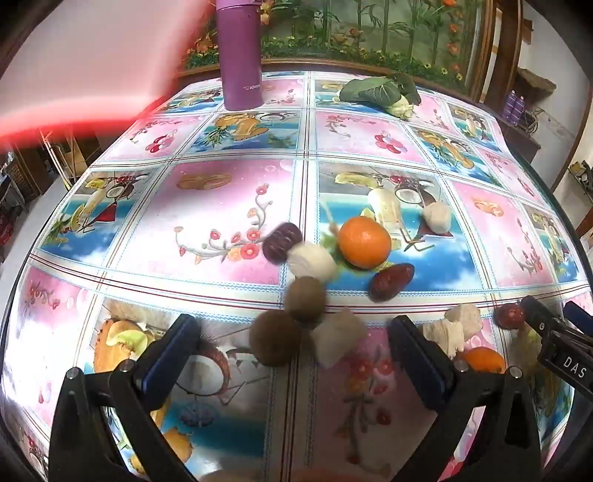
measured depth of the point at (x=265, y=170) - 0.191 m
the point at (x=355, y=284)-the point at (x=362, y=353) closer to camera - the point at (x=362, y=353)
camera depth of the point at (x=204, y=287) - 0.125 m
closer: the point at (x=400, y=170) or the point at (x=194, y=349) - the point at (x=194, y=349)
